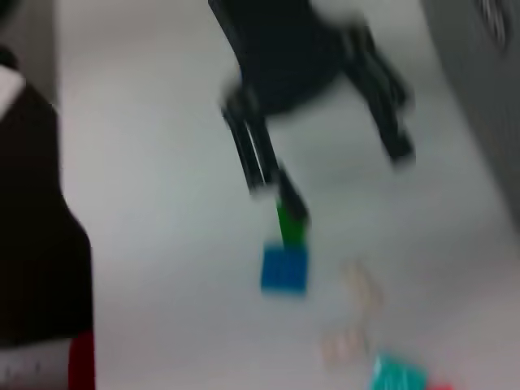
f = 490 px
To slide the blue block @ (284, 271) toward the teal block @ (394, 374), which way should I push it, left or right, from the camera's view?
Right.
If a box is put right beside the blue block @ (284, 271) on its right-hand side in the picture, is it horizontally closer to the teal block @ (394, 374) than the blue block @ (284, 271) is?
Yes.
